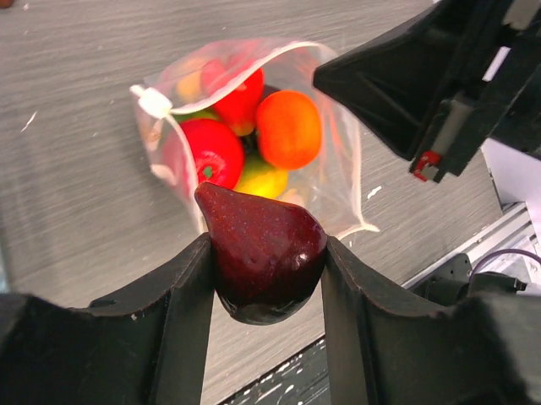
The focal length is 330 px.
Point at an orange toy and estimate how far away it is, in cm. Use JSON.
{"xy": [288, 121], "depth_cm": 30.3}
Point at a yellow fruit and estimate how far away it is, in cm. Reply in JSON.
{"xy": [262, 179], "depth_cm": 34.8}
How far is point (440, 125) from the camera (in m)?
0.14
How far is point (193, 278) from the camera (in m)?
0.10
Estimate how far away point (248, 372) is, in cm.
41.1
